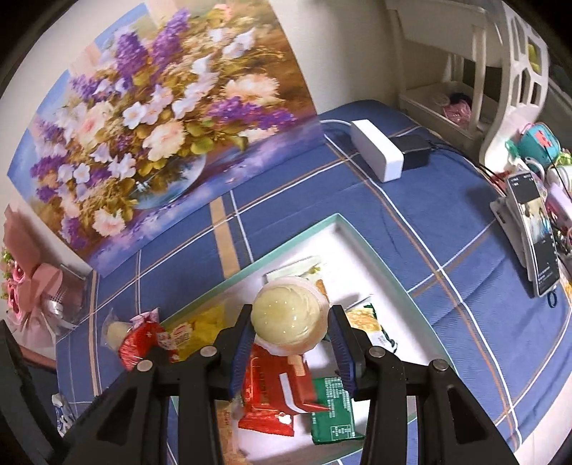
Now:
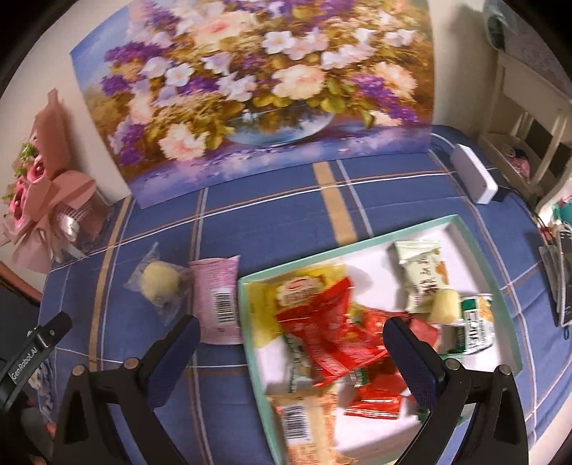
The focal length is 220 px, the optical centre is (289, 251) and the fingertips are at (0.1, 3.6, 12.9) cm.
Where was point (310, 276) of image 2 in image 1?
[188, 322]
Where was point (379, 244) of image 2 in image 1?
[258, 269]
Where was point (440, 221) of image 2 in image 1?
[320, 226]
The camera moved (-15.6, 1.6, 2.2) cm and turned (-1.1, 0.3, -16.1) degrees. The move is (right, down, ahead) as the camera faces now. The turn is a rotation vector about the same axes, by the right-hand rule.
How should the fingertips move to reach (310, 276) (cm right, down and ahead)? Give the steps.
Match in image 1: (188, 322)
Lens distortion: too large to triangulate
Depth ≈ 20.4 cm
Right of the camera = (x - centre x) × depth / focal length = (310 - 289) × 20.4 / 220 = 1.9 cm
Down from the camera = (y - centre y) × depth / focal length = (276 - 251) × 20.4 / 220 = 2.3 cm
From the fingertips = (right, down, depth) - fingertips = (1.9, 2.3, 20.4) - (0.1, 3.6, 12.9) = (1.8, -1.3, 7.5) cm
Between the fingers? no
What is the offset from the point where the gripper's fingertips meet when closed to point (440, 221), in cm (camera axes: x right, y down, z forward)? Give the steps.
Match in image 1: (320, 226)
Lens distortion: too large to triangulate
Depth ≈ 23.1 cm
Right of the camera ≈ 19.3 cm
Down from the camera ≈ -3.8 cm
From the fingertips = (right, down, depth) - fingertips = (19.3, -3.8, 23.1) - (0.1, 3.6, 12.9) = (19.2, -7.4, 10.2) cm
Between the fingers? no
